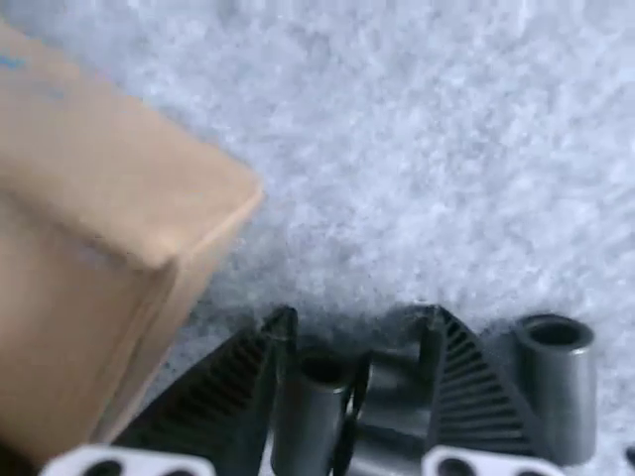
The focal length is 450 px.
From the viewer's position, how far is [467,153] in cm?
9.7

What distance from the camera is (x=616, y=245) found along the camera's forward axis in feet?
0.340

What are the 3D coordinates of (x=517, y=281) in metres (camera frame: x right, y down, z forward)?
(0.046, 0.010, 0.109)

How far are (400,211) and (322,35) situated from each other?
0.041 metres

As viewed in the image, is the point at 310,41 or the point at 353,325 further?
the point at 353,325

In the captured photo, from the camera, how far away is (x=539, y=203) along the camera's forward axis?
10.1 cm

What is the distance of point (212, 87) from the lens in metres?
0.095

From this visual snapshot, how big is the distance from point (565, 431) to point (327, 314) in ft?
0.215

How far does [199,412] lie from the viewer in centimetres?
8.5

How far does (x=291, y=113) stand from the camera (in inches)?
3.78

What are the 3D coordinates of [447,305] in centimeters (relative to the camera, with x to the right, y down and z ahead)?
(3.0, 1.7, 11.3)

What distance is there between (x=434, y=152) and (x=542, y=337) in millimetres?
56

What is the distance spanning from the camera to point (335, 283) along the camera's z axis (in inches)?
4.41

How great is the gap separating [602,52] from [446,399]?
0.075 m

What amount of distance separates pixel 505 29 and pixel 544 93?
1.5 cm

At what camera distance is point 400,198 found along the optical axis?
10.2 centimetres

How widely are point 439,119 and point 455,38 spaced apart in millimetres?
16

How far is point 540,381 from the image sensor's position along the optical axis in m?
0.110

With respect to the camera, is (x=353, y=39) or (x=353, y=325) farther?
(x=353, y=325)

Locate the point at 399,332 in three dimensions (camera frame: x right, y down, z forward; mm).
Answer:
(18, 25, 117)

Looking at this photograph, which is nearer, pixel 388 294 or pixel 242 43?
pixel 242 43
